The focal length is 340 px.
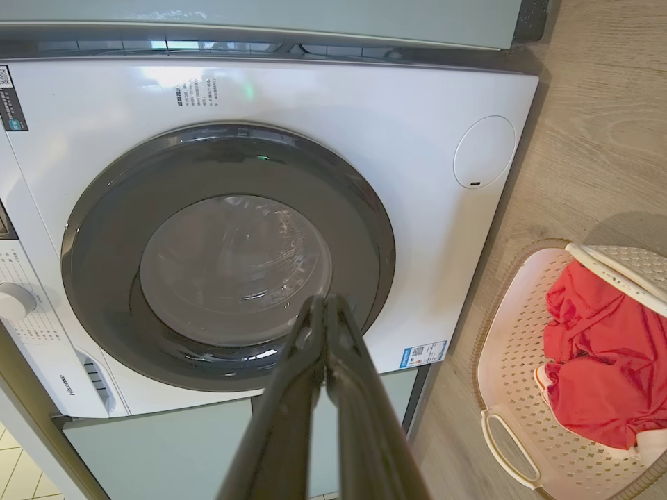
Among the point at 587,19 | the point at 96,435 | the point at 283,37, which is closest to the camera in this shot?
the point at 283,37

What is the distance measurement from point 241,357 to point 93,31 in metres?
0.529

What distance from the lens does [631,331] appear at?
0.376m

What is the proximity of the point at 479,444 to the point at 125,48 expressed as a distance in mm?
961

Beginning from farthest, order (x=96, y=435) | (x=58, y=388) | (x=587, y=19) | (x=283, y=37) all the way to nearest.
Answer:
(x=96, y=435) → (x=58, y=388) → (x=587, y=19) → (x=283, y=37)

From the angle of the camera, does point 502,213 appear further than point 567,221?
Yes

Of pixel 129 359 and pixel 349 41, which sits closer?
pixel 349 41

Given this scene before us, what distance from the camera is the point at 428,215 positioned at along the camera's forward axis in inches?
23.09

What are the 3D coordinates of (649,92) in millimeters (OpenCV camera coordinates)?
(377, -189, 403)

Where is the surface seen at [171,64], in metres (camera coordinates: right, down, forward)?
(-0.192, -0.219, 0.392)

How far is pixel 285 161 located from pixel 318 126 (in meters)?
0.075

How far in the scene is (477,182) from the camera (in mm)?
582

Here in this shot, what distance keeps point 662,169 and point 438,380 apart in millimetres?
683

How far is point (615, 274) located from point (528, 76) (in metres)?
0.351

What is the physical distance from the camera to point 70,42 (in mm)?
378

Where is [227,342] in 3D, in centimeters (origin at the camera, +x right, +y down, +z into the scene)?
(-19.5, 17.0, 62.2)

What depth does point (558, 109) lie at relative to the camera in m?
0.527

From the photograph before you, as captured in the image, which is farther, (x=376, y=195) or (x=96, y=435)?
(x=96, y=435)

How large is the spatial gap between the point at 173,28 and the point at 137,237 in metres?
0.266

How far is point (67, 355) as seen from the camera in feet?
1.801

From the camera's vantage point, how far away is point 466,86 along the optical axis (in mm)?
495

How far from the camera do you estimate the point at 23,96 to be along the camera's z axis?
0.366 meters

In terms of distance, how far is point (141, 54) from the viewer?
0.397 meters
